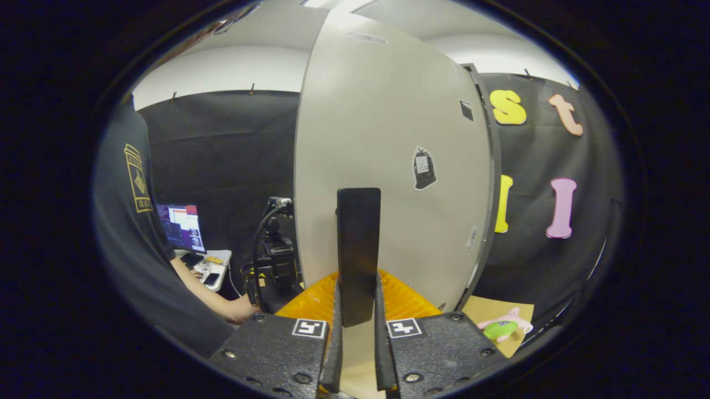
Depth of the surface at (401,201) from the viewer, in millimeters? 171
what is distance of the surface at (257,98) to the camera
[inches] 29.2
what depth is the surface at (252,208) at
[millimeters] 898
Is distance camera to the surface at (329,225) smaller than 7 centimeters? Nope.
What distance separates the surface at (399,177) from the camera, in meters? 0.165
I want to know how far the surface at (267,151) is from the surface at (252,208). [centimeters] 37.7
